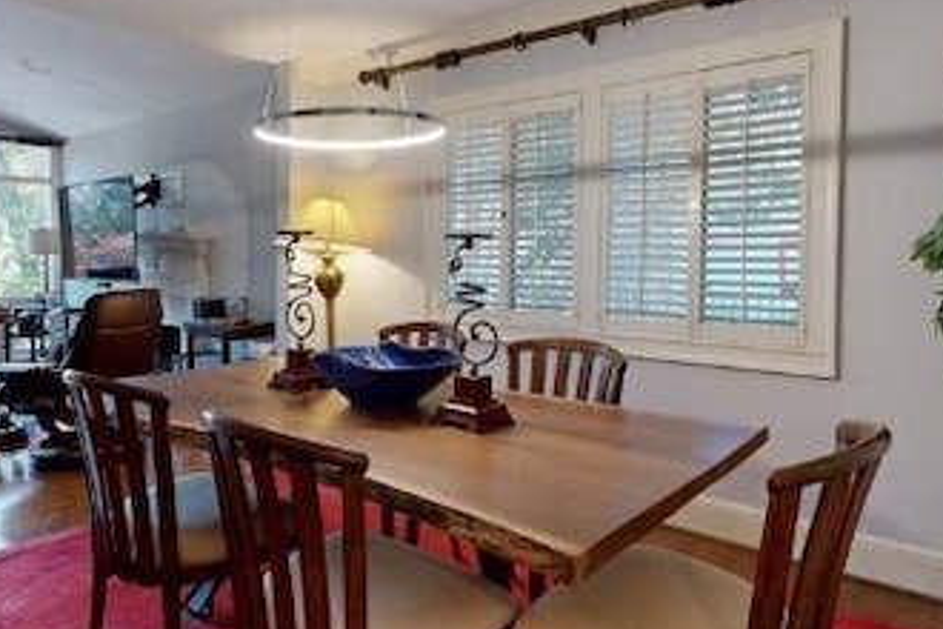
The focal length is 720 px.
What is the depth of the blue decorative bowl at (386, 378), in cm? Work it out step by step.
Edge pixels: (319, 372), (458, 357)
Real size ≈ 37.5 cm
Size in pixels = √((458 − 319)² + (372 − 357)²) = 140 px
Distance = focal length × real size ÷ size in pixels = 720 × 37.5 ÷ 140 = 192.9 cm
